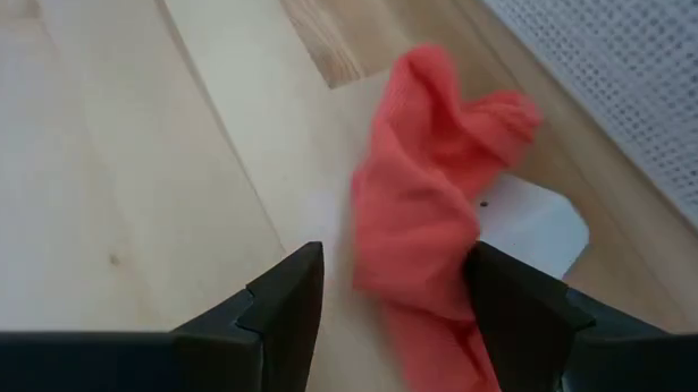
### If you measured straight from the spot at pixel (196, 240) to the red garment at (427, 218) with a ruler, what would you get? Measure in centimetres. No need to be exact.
8 centimeters.

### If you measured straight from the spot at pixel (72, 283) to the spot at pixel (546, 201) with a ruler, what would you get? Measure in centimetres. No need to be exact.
16 centimeters.

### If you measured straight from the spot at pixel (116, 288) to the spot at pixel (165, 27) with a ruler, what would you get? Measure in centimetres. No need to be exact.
10 centimeters.

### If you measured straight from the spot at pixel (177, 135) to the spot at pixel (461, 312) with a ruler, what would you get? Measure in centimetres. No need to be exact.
11 centimeters.

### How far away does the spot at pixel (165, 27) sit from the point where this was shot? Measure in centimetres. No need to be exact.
15 centimeters.

